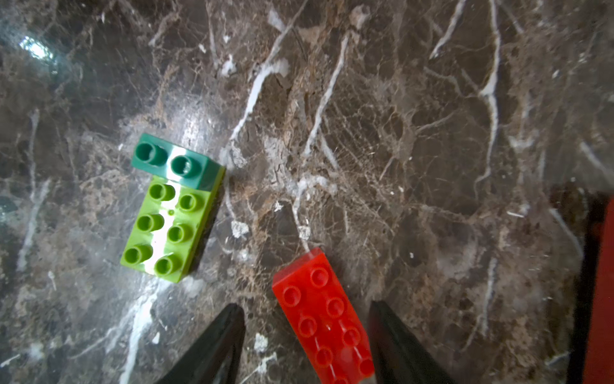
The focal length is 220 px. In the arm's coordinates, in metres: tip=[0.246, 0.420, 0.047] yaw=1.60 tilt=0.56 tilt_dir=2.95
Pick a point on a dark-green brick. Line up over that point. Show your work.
Dark-green brick: at (172, 162)
Going straight down, the gripper lands at: (304, 301)
Gap right in the image ~ -0.061 m
Gap up in the image ~ 0.063 m
Image right, in the arm's axes = (cos(yaw), sin(yaw)) = (cos(1.60), sin(1.60)) = (-0.029, 1.000)
Image up, in the arm's axes = (-sin(yaw), cos(yaw)) = (-1.000, -0.029)
Move = gap right * image right + gap up * image up = -0.061 * (-0.029, 1.000) + 0.063 * (-1.000, -0.029) = (-0.061, -0.063) m
New position = tip + move = (0.246, 0.420) + (-0.061, -0.063) = (0.185, 0.357) m
Length of the move = sqrt((-0.061)**2 + (-0.063)**2) = 0.088 m
Lined up before moving (within 0.02 m)? 0.088 >= 0.02, so no
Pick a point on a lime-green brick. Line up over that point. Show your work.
Lime-green brick: at (166, 229)
Going straight down, the gripper lands at: (304, 301)
Gap right in the image ~ -0.074 m
Gap up in the image ~ 0.033 m
Image right, in the arm's axes = (cos(yaw), sin(yaw)) = (cos(1.60), sin(1.60)) = (-0.029, 1.000)
Image up, in the arm's axes = (-sin(yaw), cos(yaw)) = (-1.000, -0.029)
Move = gap right * image right + gap up * image up = -0.074 * (-0.029, 1.000) + 0.033 * (-1.000, -0.029) = (-0.031, -0.075) m
New position = tip + move = (0.246, 0.420) + (-0.031, -0.075) = (0.215, 0.345) m
Length of the move = sqrt((-0.031)**2 + (-0.075)**2) = 0.081 m
Lined up before moving (within 0.02 m)? 0.081 >= 0.02, so no
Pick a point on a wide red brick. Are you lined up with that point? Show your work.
Wide red brick: at (323, 318)
Going straight down, the gripper lands at: (304, 301)
Gap right in the image ~ 0.010 m
Gap up in the image ~ -0.008 m
Image right, in the arm's axes = (cos(yaw), sin(yaw)) = (cos(1.60), sin(1.60)) = (-0.029, 1.000)
Image up, in the arm's axes = (-sin(yaw), cos(yaw)) = (-1.000, -0.029)
Move = gap right * image right + gap up * image up = 0.010 * (-0.029, 1.000) + (-0.008) * (-1.000, -0.029) = (0.008, 0.010) m
New position = tip + move = (0.246, 0.420) + (0.008, 0.010) = (0.254, 0.430) m
Length of the move = sqrt(0.008**2 + 0.010**2) = 0.013 m
Lined up (within 0.02 m)? 0.013 < 0.02, so yes
